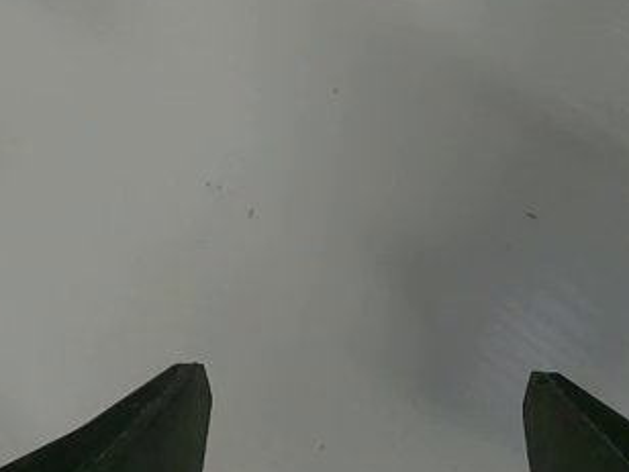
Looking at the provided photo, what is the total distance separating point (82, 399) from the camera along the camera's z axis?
0.325 meters

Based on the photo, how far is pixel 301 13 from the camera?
9.31 inches

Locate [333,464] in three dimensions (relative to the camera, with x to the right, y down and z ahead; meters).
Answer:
(0.007, 0.077, 0.267)

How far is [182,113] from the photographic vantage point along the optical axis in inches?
10.49

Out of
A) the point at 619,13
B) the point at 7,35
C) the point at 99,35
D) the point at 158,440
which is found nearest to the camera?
the point at 158,440

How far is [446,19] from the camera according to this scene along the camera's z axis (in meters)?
0.215

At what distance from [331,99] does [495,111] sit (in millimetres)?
50

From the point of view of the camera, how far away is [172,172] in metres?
0.274

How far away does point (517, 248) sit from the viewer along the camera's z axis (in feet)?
0.714

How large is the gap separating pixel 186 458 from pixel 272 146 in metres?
0.132

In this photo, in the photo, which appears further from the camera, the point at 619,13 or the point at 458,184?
the point at 458,184

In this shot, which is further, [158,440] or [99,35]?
[99,35]

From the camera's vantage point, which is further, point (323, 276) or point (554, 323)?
point (323, 276)

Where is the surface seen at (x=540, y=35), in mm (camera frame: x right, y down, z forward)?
(57, -51, 203)

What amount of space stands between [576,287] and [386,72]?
0.259ft

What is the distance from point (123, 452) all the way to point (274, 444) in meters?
0.182

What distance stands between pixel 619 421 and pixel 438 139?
0.408ft

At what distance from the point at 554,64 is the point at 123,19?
14.3 centimetres

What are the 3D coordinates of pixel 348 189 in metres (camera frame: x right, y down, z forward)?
(0.010, -0.014, 0.241)

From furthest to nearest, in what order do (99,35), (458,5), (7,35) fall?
(7,35), (99,35), (458,5)

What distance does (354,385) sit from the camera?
256 millimetres

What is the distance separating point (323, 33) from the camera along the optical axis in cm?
23.4

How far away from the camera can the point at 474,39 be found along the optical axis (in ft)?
0.695
